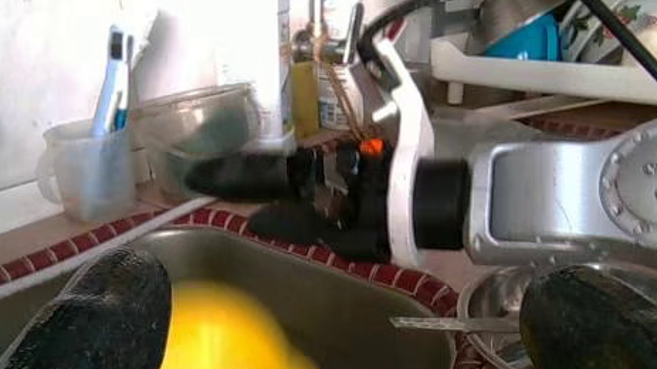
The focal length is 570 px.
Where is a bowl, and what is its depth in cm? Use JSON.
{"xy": [182, 129], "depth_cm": 50.5}
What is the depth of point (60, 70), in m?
0.51
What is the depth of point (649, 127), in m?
0.23
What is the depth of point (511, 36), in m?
0.85
